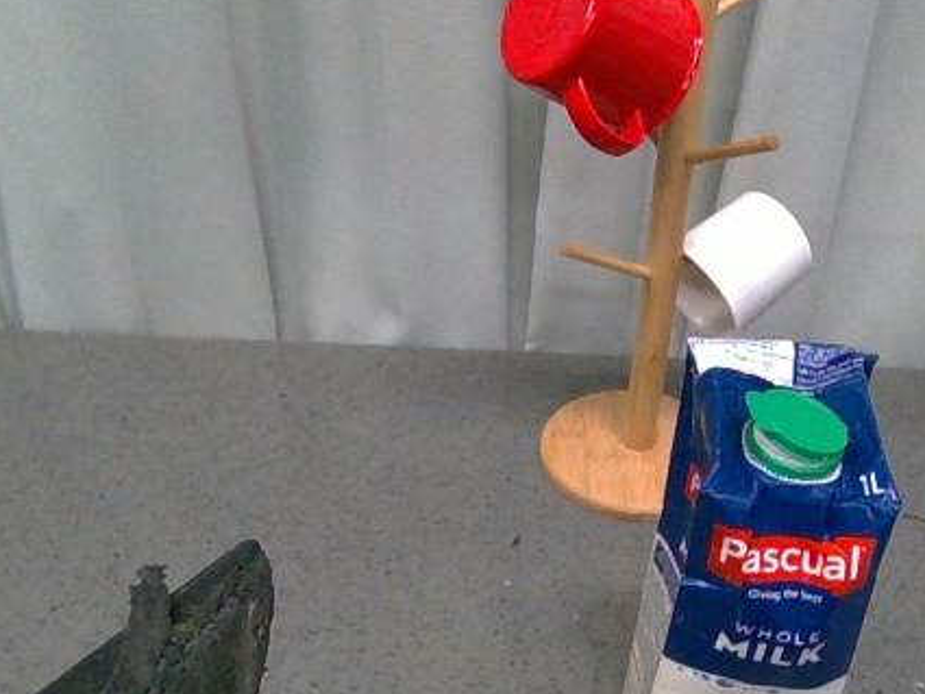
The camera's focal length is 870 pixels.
What left-right shift would put the TCP in line with the cup located at 745,255? A rough figure will do.
4 inches right.
